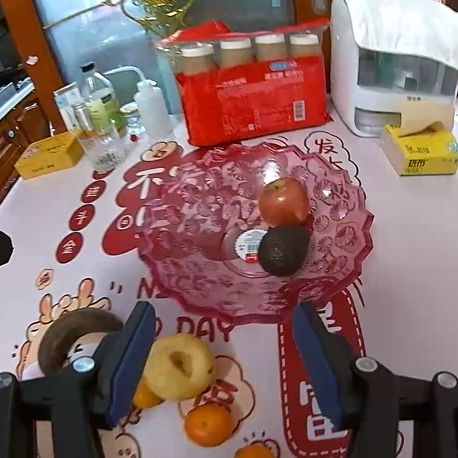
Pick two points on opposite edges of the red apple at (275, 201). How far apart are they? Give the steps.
True size: about 6.5 cm
Endpoints: (257, 203), (308, 199)
Apparent size = sqrt((308 - 257)^2 + (203 - 199)^2) = 51 px
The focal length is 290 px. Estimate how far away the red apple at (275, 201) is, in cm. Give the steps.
Distance = focal length * true size / apparent size = 290 * 6.5 / 51 = 37.0 cm
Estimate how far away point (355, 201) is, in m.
0.331
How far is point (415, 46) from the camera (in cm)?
32.8
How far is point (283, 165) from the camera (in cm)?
41.2
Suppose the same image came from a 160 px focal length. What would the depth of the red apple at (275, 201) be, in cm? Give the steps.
Distance = focal length * true size / apparent size = 160 * 6.5 / 51 = 20.4 cm
